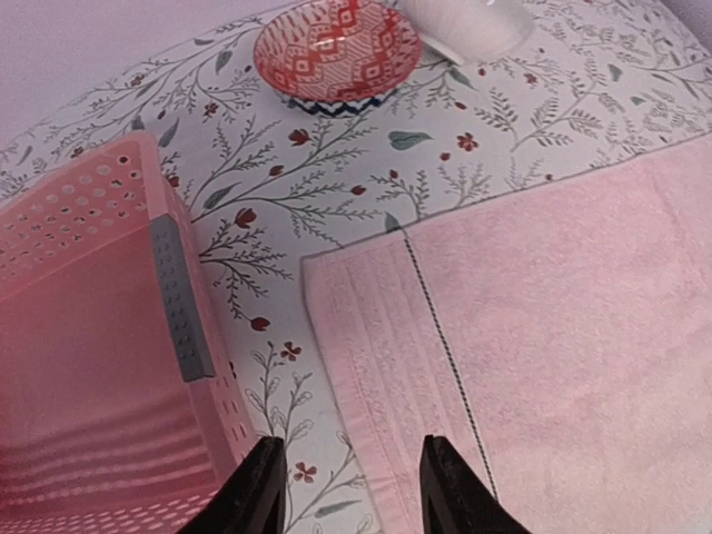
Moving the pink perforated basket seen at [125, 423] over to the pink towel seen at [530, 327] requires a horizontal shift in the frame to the right.
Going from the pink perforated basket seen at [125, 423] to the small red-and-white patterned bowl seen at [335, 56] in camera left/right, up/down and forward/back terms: 141 mm right, 278 mm up and 70 mm forward.
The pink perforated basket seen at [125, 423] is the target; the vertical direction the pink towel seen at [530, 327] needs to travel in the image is down.
